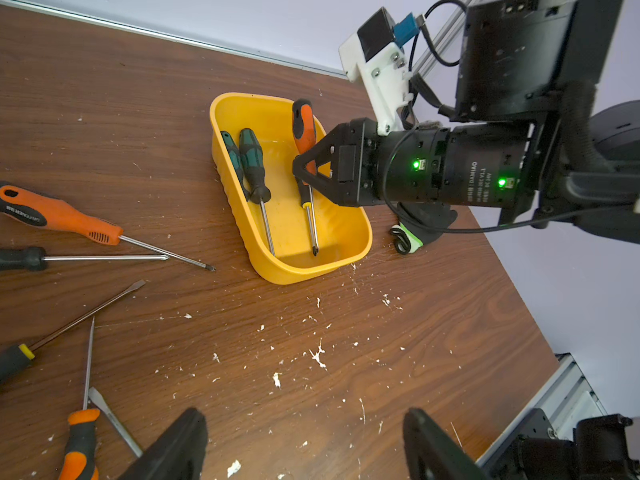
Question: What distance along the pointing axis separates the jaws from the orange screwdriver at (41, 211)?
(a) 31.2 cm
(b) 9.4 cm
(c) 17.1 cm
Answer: c

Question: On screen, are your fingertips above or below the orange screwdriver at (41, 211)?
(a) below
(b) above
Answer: a

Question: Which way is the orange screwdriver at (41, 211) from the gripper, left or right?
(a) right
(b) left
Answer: b

